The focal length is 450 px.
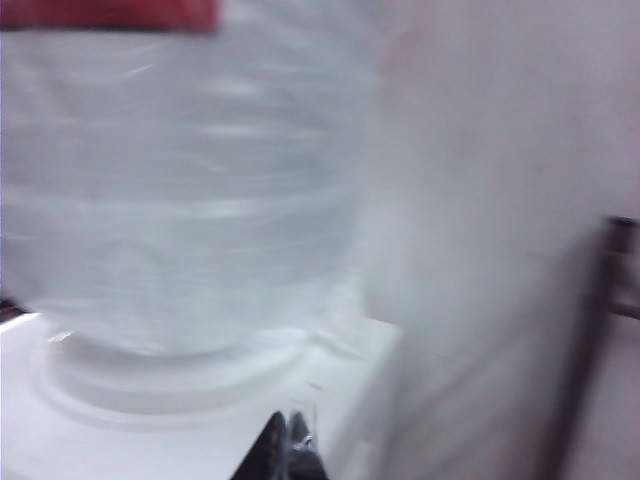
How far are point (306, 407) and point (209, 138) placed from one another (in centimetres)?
18.4

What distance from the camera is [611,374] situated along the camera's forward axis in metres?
0.386

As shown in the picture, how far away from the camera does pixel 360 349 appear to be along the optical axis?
0.362 metres

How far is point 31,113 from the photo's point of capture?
0.205 metres

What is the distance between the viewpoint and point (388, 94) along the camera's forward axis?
418 mm

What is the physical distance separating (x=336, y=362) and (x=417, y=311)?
0.435 feet

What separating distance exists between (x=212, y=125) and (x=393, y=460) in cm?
43.7

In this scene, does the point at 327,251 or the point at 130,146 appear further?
the point at 327,251

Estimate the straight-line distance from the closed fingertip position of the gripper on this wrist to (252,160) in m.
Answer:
0.149

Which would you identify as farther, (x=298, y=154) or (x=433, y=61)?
(x=433, y=61)

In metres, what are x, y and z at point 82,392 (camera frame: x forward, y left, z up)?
(0.285, 0.152, -0.096)

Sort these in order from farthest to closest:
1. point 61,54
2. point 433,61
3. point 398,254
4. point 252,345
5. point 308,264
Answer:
point 398,254, point 433,61, point 252,345, point 308,264, point 61,54

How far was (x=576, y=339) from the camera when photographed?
384mm

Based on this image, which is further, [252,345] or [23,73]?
[252,345]

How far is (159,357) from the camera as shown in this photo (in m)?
0.303

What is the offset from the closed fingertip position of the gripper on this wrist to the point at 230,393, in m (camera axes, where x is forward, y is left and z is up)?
(0.197, 0.052, -0.062)

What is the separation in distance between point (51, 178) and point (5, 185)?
0.083 feet

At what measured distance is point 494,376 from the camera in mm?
434

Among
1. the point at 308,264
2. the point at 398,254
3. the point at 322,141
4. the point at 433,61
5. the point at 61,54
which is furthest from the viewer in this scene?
the point at 398,254

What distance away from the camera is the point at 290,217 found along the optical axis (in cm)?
24.6

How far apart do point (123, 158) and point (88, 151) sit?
0.016 metres

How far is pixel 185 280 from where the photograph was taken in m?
0.236

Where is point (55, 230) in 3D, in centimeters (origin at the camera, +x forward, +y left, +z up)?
(21.7, 12.8, 0.4)

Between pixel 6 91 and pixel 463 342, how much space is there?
1.311 feet

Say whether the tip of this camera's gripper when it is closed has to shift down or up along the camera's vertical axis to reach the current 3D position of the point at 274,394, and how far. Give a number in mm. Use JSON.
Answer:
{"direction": "down", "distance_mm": 68}

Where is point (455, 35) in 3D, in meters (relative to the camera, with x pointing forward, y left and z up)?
(0.384, -0.109, 0.171)

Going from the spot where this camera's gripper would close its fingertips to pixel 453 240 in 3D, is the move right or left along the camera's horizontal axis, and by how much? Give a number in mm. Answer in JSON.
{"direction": "right", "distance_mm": 127}
